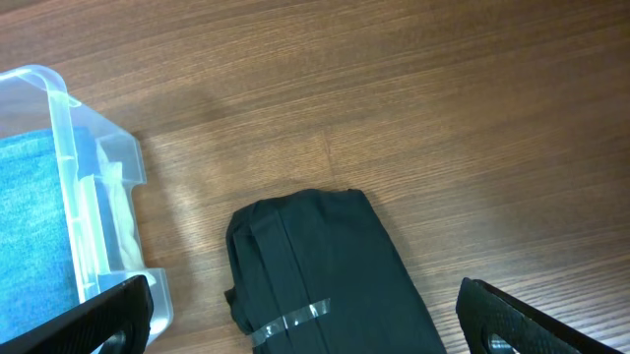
> What's the remaining forward stroke to the dark garment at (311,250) (mm)? Just the number.
183
